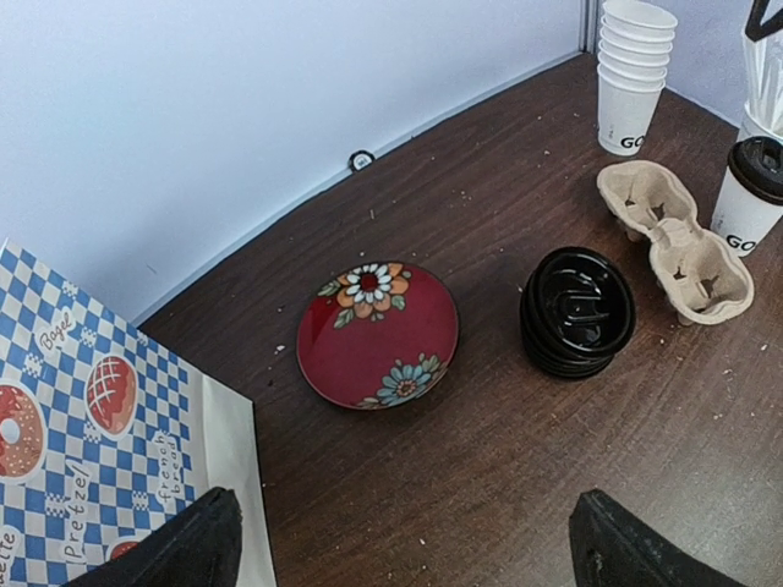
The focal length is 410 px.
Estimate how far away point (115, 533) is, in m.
0.166
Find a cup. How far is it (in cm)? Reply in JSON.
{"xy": [627, 100], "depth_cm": 39.9}
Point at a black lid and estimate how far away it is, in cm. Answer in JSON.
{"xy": [749, 165], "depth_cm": 28.4}
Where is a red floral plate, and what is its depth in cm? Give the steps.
Position in the image: (379, 329)
Edges: (299, 336), (458, 336)
Size in pixels = 458 - 299 = 159 px
True size: about 15.4 cm
Distance = focal length * true size / size in pixels = 410 * 15.4 / 159 = 39.7 cm
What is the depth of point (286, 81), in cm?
43.6
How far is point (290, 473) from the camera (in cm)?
34.2
